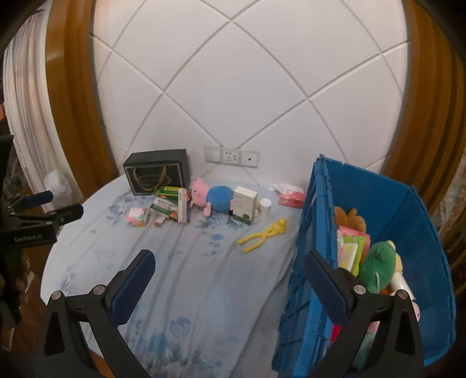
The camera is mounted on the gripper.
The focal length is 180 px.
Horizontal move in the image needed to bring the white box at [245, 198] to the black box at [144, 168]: left.
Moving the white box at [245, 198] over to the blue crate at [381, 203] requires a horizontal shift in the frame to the right.
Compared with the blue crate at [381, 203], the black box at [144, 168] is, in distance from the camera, farther.
